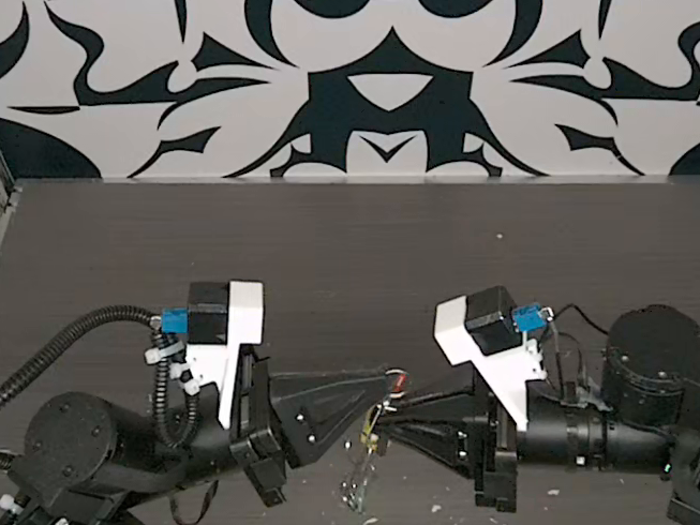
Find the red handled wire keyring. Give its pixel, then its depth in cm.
(418, 522), 89.7 cm
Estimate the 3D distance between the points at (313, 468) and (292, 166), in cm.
76.1
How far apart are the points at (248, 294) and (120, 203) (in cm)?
79.7
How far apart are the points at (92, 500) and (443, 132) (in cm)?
84.3
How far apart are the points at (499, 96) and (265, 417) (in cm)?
79.1
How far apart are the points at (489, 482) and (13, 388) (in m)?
0.289
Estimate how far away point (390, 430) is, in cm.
56.5
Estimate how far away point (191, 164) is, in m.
1.252
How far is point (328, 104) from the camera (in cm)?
116.3
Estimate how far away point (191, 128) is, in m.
1.200
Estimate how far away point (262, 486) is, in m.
0.519
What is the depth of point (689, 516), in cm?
49.5
